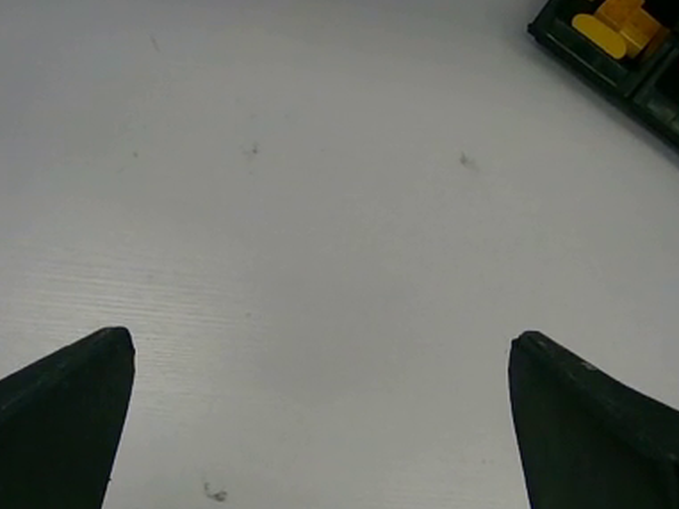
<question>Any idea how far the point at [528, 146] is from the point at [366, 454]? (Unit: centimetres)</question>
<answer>33.4 cm</answer>
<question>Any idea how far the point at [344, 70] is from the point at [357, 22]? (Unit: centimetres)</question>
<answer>6.2 cm</answer>
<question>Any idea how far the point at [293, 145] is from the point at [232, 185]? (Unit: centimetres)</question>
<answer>6.7 cm</answer>
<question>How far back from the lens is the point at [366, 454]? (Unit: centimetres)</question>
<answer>50.0 cm</answer>
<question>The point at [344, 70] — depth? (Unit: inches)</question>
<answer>25.3 in</answer>
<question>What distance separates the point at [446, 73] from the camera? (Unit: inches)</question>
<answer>26.4 in</answer>
